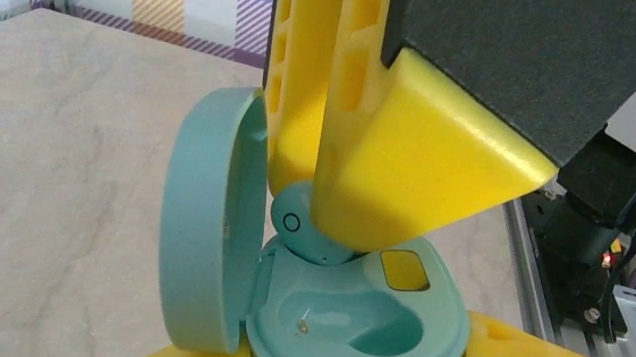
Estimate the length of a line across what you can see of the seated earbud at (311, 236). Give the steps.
Actual size ≈ 1.8 cm
Edges: (282, 190), (329, 264)
Size in pixels = √((329 − 282)² + (264 − 190)²) = 88 px
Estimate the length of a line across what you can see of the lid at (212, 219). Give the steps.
Actual size ≈ 4.0 cm
Edges: (202, 350), (223, 88)
Size in pixels = √((223 − 202)² + (350 − 88)²) = 263 px
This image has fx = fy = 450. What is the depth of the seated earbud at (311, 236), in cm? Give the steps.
Depth = focal length × actual size / size in pixels = 450 × 1.8 / 88 = 9.2 cm
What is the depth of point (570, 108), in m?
0.07
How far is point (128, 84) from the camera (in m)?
0.56
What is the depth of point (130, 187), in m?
0.41
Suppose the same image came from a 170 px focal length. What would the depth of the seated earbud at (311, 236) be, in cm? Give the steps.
Depth = focal length × actual size / size in pixels = 170 × 1.8 / 88 = 3.5 cm
